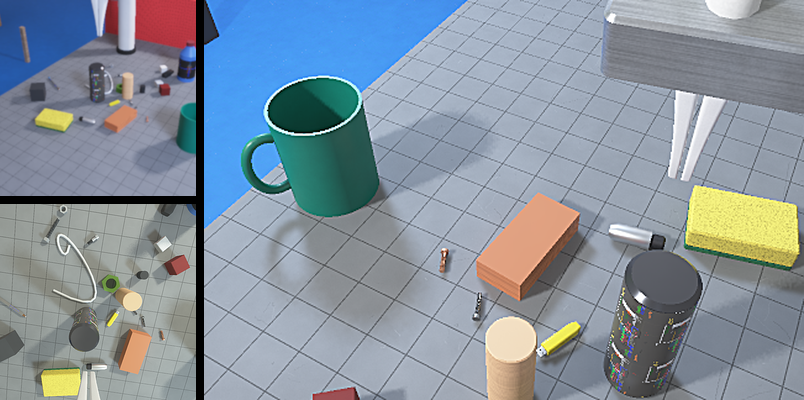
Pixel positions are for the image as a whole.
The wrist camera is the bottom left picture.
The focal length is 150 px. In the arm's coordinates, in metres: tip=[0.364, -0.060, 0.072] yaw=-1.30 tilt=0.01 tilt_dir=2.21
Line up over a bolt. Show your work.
Bolt: at (143, 320)
Where the gripper would land: (89, 333)
Offset right in the picture ≈ 0.136 m
Offset up in the picture ≈ -0.018 m (measured in the arm's xy plane; from this camera angle, the point appears above the landing spot)
Picture right, in the arm's axes = (cos(yaw), sin(yaw)) = (cos(-1.30), sin(-1.30)) = (0.267, -0.964)
Picture up, in the arm's axes = (-sin(yaw), cos(yaw)) = (0.964, 0.267)
Move = offset right × picture right + offset up × picture up = 0.136 × (0.267, -0.964) + (-0.018) × (0.964, 0.267) = (0.019, -0.136) m
New position = tip + move = (0.364, -0.060) + (0.019, -0.136) = (0.383, -0.196) m
Distance to move = √(0.019² + (-0.136)²) = 0.137 m
Lined up before the move (within 0.02 m)? 0.137 ≥ 0.02, so no
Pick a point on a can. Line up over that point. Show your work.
Can: at (84, 330)
Where the gripper would land: (89, 333)
Offset right in the picture ≈ -0.008 m
Offset up in the picture ≈ 0.005 m
Picture right, in the arm's axes = (cos(yaw), sin(yaw)) = (cos(-1.30), sin(-1.30)) = (0.267, -0.964)
Picture up, in the arm's axes = (-sin(yaw), cos(yaw)) = (0.964, 0.267)
Move = offset right × picture right + offset up × picture up = -0.008 × (0.267, -0.964) + 0.005 × (0.964, 0.267) = (0.003, 0.009) m
New position = tip + move = (0.364, -0.060) + (0.003, 0.009) = (0.367, -0.051) m
Distance to move = √(0.003² + 0.009²) = 0.009 m
Lined up before the move (within 0.02 m)? 0.009 < 0.02, so yes
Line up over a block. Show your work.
Block: at (134, 351)
Where the gripper would land: (89, 333)
Offset right in the picture ≈ 0.111 m
Offset up in the picture ≈ -0.091 m
Picture right, in the arm's axes = (cos(yaw), sin(yaw)) = (cos(-1.30), sin(-1.30)) = (0.267, -0.964)
Picture up, in the arm's axes = (-sin(yaw), cos(yaw)) = (0.964, 0.267)
Move = offset right × picture right + offset up × picture up = 0.111 × (0.267, -0.964) + (-0.091) × (0.964, 0.267) = (-0.058, -0.131) m
New position = tip + move = (0.364, -0.060) + (-0.058, -0.131) = (0.306, -0.191) m
Distance to move = √((-0.058)² + (-0.131)²) = 0.143 m
Lined up before the move (within 0.02 m)? 0.143 ≥ 0.02, so no
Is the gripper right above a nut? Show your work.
Nut: at (114, 287)
Where the gripper would land: (89, 333)
Offset right in the picture ≈ 0.057 m
Offset up in the picture ≈ 0.068 m
Picture right, in the arm's axes = (cos(yaw), sin(yaw)) = (cos(-1.30), sin(-1.30)) = (0.267, -0.964)
Picture up, in the arm's axes = (-sin(yaw), cos(yaw)) = (0.964, 0.267)
Move = offset right × picture right + offset up × picture up = 0.057 × (0.267, -0.964) + 0.068 × (0.964, 0.267) = (0.081, -0.037) m
New position = tip + move = (0.364, -0.060) + (0.081, -0.037) = (0.445, -0.097) m
Distance to move = √(0.081² + (-0.037)²) = 0.089 m
Lined up (within 0.02 m)? 0.089 ≥ 0.02, so no
